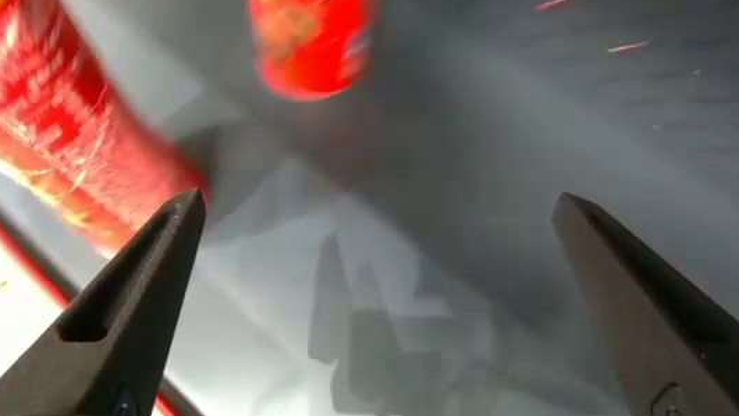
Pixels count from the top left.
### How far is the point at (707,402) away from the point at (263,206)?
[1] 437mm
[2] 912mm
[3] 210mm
3

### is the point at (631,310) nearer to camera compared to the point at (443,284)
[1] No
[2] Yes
2

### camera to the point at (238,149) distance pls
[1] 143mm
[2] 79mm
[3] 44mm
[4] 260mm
4

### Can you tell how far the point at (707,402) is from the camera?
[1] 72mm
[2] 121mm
1

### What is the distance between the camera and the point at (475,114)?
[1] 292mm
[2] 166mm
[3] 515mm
1

